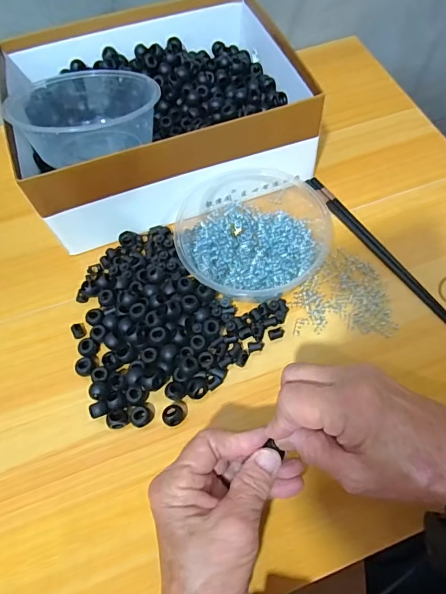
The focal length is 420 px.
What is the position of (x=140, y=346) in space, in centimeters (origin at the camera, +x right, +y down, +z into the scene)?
(-7.5, 4.6, 38.6)

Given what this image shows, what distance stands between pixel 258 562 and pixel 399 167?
0.44 metres

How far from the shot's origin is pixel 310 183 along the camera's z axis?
47.1cm

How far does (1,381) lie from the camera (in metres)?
0.39

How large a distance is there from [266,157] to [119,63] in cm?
22.1

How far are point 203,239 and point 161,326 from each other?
0.312 feet

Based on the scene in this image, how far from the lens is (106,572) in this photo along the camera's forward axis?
31.8 centimetres

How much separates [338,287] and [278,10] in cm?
40.3

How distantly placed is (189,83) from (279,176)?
0.16 m

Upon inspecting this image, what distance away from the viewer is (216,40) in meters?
0.53

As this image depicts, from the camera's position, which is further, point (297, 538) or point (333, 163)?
point (333, 163)

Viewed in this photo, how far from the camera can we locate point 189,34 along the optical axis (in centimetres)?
51.4

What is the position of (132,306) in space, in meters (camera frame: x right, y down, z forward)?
(-0.084, 0.009, 0.393)

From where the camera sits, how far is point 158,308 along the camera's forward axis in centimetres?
39.3

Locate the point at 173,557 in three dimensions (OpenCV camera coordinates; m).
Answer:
(-0.029, 0.158, 0.253)

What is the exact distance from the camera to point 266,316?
1.297 ft

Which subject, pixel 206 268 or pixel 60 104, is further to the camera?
pixel 60 104

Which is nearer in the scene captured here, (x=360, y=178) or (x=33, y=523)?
(x=33, y=523)

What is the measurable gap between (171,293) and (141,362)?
0.241ft

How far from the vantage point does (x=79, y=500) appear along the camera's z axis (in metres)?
0.34

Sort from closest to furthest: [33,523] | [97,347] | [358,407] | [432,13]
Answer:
1. [358,407]
2. [33,523]
3. [97,347]
4. [432,13]

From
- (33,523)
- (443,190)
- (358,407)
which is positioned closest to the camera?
(358,407)

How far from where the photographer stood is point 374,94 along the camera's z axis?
21.71 inches
